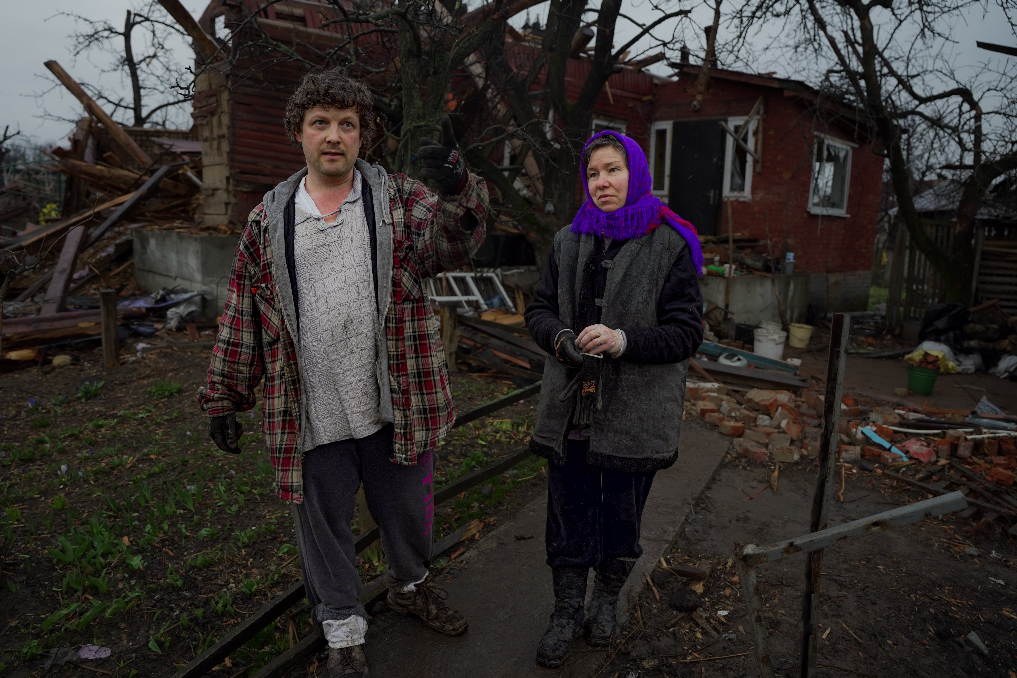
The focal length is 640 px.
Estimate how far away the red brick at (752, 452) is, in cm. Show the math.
Endpoints: (732, 442), (768, 457)
Actual size ≈ 29.6 cm
Size in the image = sqrt((768 - 732)^2 + (457 - 442)^2) = 39 px
Distance from the camera = focal length * actual size / size in the image = 640 * 29.6 / 39 = 485.7 cm
